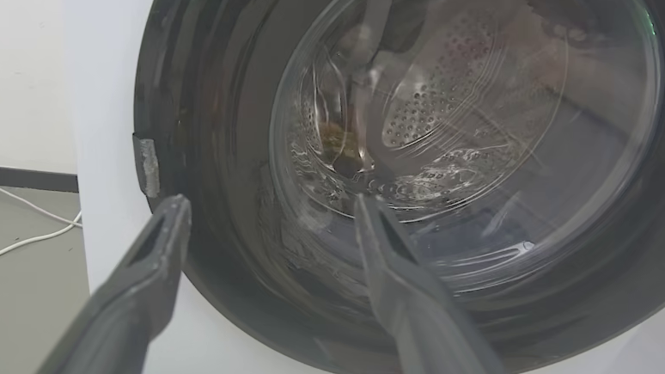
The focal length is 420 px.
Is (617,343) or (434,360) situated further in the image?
(617,343)

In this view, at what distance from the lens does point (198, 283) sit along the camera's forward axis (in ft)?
1.20

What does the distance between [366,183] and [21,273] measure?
74.9cm

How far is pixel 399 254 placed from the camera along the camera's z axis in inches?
3.35

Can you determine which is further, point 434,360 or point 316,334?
point 316,334

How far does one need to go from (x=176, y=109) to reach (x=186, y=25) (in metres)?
0.06

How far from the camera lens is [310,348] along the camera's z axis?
1.382 ft

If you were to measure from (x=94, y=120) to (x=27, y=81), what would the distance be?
0.76 metres

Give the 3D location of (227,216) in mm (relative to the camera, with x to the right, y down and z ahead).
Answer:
(-88, 24, 347)

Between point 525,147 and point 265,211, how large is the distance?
26.0cm

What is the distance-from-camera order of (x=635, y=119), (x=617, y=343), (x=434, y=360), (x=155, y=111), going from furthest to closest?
(x=617, y=343) → (x=635, y=119) → (x=155, y=111) → (x=434, y=360)

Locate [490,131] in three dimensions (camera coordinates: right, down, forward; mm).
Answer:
(151, -55, 425)

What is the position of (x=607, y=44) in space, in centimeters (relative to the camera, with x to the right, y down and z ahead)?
(21.0, -10.9, 33.9)

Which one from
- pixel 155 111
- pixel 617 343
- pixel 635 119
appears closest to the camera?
pixel 155 111

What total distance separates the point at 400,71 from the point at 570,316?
11.19 inches

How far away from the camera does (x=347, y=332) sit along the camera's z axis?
422mm

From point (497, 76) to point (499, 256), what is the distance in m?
0.18

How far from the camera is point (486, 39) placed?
0.37 metres

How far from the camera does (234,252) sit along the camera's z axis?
364 millimetres

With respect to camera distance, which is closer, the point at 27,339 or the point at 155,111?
the point at 155,111

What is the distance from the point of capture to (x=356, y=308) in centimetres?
41.5

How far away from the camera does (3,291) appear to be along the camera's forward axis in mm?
722

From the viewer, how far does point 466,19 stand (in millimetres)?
349
